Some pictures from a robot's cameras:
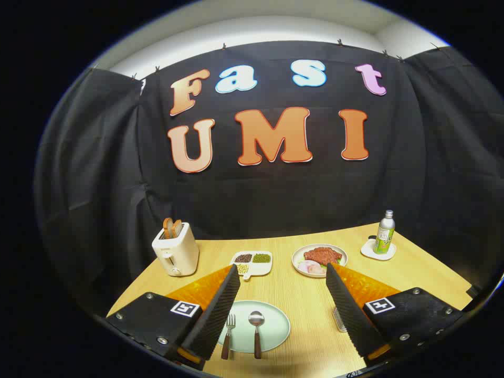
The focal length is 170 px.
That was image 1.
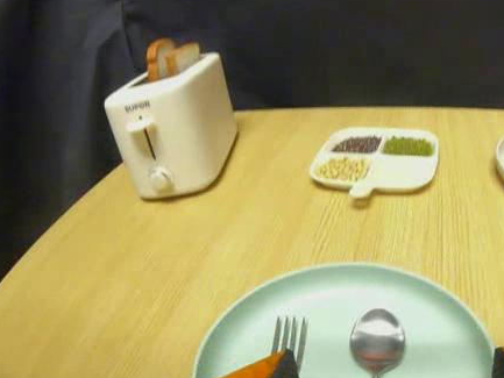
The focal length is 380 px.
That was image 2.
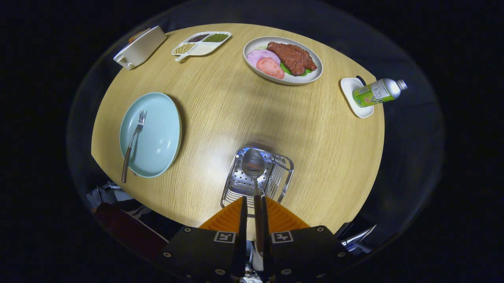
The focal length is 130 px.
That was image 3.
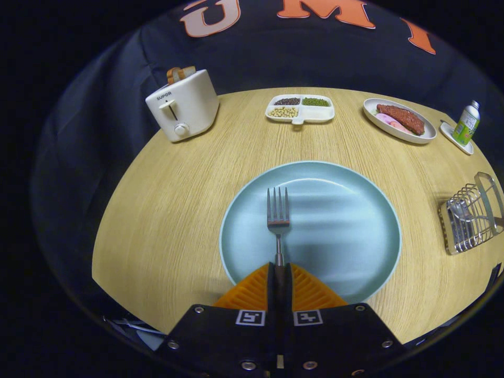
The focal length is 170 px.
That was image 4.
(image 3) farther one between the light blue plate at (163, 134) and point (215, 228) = The light blue plate at (163, 134)
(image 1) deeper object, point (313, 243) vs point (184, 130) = Point (184, 130)
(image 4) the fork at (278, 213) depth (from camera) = 20.8 centimeters
